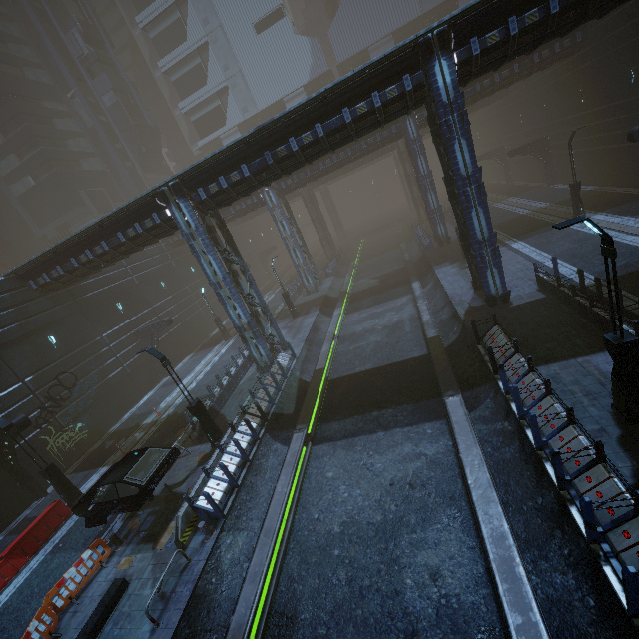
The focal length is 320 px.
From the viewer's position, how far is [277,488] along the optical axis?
1181 cm

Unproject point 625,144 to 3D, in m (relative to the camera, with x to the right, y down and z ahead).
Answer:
(21.57, -12.35, 22.52)

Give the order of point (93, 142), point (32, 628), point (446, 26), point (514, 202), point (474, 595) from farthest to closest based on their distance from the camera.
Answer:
point (93, 142)
point (514, 202)
point (446, 26)
point (32, 628)
point (474, 595)

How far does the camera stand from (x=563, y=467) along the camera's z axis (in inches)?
303

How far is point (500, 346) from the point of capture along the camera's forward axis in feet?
37.3

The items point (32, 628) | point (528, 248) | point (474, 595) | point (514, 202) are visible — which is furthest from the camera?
point (514, 202)

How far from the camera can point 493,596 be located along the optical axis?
7.22 metres

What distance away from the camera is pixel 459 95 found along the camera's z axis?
12977mm

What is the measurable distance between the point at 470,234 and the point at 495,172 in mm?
44702

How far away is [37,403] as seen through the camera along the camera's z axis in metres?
19.5

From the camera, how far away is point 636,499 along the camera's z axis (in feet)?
19.1

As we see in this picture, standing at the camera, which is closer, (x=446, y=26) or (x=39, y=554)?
(x=446, y=26)

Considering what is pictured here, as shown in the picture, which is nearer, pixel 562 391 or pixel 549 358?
pixel 562 391

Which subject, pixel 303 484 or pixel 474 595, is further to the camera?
pixel 303 484

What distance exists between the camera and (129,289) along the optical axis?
28.5 metres

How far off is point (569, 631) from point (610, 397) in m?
5.96

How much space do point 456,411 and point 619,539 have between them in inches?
222

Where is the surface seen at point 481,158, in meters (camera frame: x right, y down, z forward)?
(22.04, -21.91, 43.41)

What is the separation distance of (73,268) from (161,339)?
36.1ft

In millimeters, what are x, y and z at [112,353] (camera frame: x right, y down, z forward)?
(-16140, 2684, 24891)

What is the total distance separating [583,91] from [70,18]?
64.0 m

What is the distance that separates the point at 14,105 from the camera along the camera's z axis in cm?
3938

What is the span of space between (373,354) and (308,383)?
4315 mm
